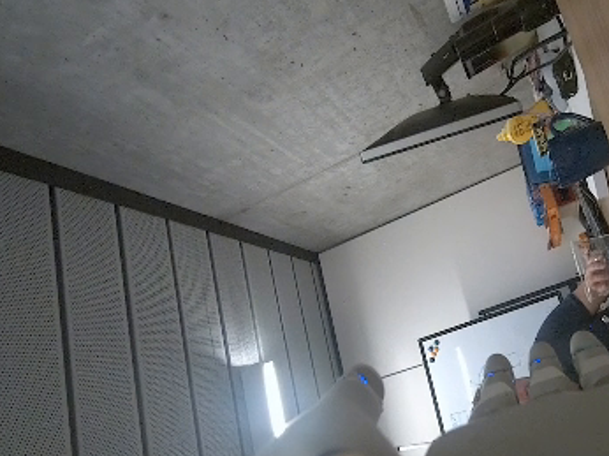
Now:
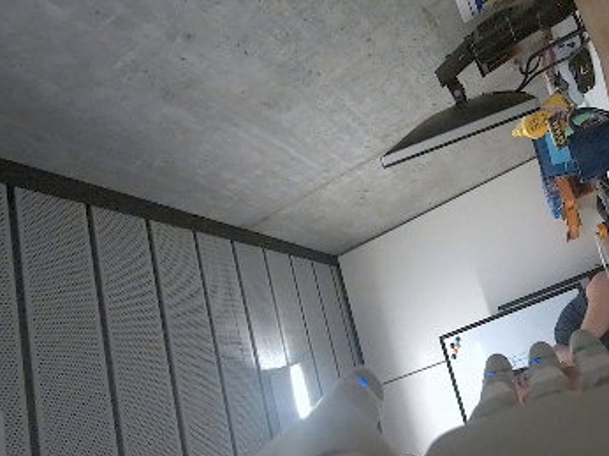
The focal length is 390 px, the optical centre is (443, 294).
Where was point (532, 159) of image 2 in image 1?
[517, 166]
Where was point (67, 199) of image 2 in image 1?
[28, 179]
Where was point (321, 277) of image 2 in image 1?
[300, 274]
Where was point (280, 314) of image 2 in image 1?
[255, 310]
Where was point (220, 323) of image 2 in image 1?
[191, 315]
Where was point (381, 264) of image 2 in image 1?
[362, 264]
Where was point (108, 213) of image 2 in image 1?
[73, 196]
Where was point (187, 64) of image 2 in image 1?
[162, 44]
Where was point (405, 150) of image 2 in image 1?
[388, 145]
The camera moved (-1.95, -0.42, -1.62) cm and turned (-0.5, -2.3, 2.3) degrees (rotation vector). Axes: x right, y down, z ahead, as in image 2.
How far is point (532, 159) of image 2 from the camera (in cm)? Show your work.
Same point in image 1: (517, 166)
Lens distortion: small, but non-square pixels can throw off triangulation
Depth by eye: about 230.3 cm
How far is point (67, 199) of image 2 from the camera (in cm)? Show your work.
Same point in image 1: (28, 179)
Lens distortion: small, but non-square pixels can throw off triangulation
Depth by eye: about 130.7 cm
